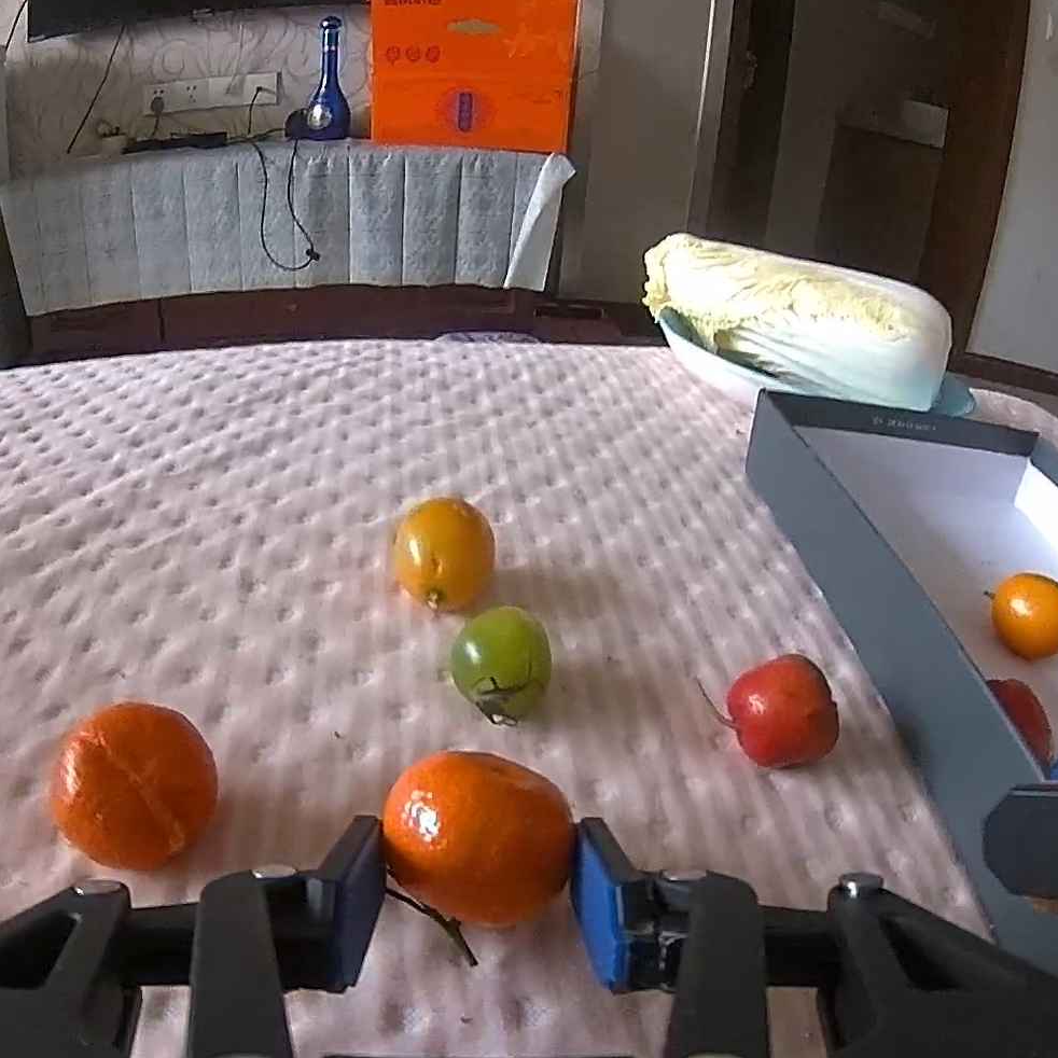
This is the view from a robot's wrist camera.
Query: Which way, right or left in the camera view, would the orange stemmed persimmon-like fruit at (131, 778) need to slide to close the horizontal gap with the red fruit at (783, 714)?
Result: Right.
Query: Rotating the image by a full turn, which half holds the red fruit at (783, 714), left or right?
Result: Right.
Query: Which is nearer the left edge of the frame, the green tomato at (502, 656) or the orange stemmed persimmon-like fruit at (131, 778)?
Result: The orange stemmed persimmon-like fruit.
